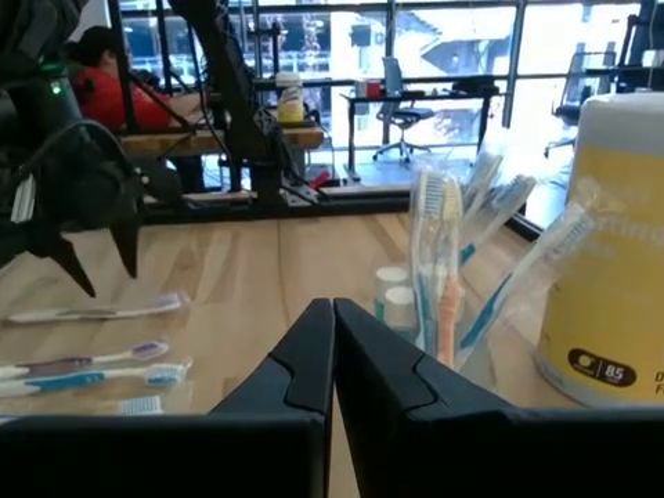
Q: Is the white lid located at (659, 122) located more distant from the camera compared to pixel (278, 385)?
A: Yes
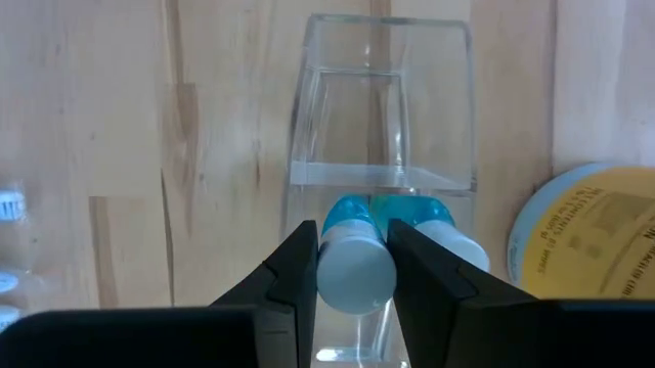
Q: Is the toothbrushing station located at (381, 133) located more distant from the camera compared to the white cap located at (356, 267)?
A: Yes
